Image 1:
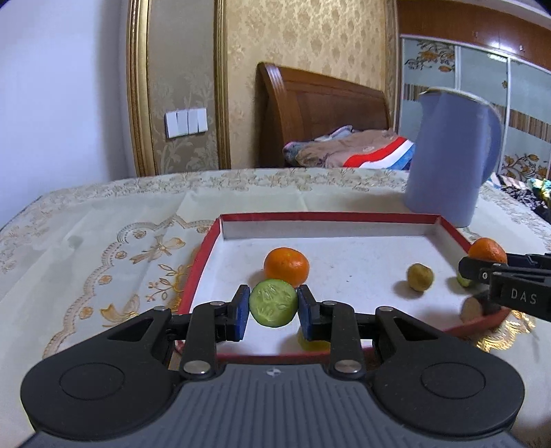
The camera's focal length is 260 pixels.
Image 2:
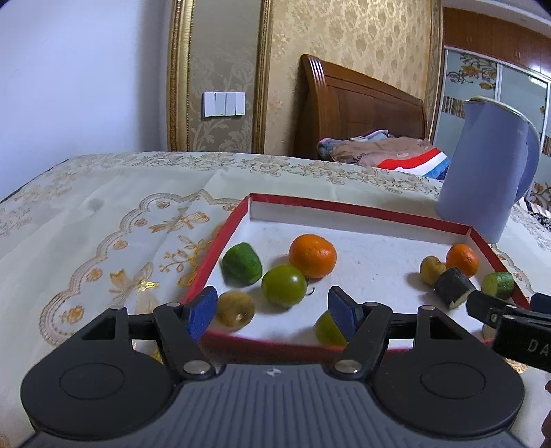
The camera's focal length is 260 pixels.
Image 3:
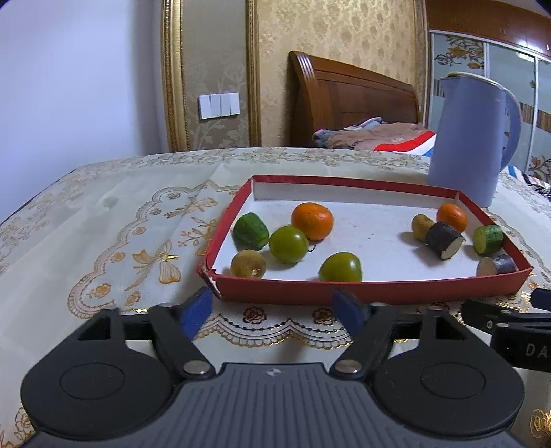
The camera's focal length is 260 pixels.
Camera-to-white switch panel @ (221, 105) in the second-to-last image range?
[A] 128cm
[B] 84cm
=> B
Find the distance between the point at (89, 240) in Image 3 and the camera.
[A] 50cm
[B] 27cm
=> B
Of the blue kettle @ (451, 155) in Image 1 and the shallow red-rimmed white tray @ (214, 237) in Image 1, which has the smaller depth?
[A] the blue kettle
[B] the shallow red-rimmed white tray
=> B
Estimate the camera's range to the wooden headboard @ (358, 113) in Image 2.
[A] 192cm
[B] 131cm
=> B
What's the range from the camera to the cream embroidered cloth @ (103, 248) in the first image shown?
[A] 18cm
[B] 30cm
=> B
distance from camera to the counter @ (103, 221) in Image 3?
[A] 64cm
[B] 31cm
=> B
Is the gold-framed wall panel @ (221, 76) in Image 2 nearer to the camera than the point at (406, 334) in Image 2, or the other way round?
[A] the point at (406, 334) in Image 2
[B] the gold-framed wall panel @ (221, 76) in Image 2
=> A
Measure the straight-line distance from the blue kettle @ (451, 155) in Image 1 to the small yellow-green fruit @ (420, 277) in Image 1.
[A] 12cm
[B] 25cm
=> B
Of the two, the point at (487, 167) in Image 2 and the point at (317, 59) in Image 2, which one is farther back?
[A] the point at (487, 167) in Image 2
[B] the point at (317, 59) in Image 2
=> B
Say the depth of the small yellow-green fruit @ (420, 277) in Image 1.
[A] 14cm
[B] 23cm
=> B
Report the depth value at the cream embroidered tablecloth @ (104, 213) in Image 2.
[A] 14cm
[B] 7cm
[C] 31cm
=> C
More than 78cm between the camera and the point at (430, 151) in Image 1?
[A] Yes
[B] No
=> B
